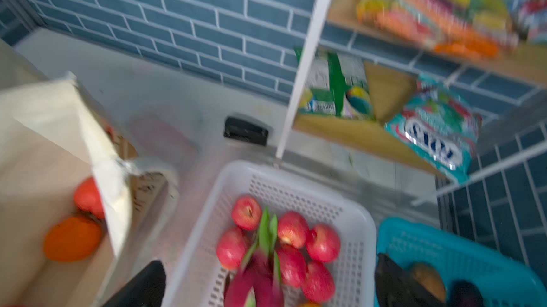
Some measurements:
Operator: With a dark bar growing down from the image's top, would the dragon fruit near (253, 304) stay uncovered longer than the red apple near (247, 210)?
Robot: Yes
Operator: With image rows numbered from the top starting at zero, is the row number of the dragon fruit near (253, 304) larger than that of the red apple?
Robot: Yes
